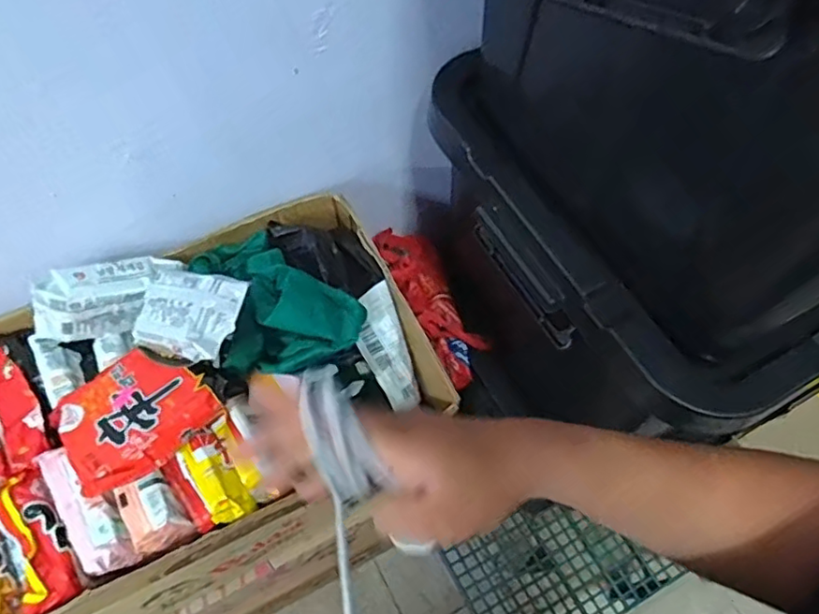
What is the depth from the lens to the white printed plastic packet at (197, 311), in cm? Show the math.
Edges: (143, 297), (235, 327)
True span across the line of sight ≈ 8.9 cm
Span in the image = √((235 − 143)² + (327 − 297)²) = 97 px
Focal length ≈ 600 px
Distance = focal length × true span / span in the image = 600 × 8.9 / 97 = 55.1 cm
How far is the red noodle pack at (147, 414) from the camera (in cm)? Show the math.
Edges: (71, 466), (200, 375)
True span across the line of sight ≈ 14.8 cm
Span in the image = √((200 − 71)² + (466 − 375)²) = 158 px
Distance = focal length × true span / span in the image = 600 × 14.8 / 158 = 56.2 cm
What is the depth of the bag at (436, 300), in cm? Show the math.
Edges: (385, 229), (472, 383)
True span across the line of sight ≈ 23.8 cm
Span in the image = √((472 − 385)² + (383 − 229)²) = 177 px
Distance = focal length × true span / span in the image = 600 × 23.8 / 177 = 80.7 cm
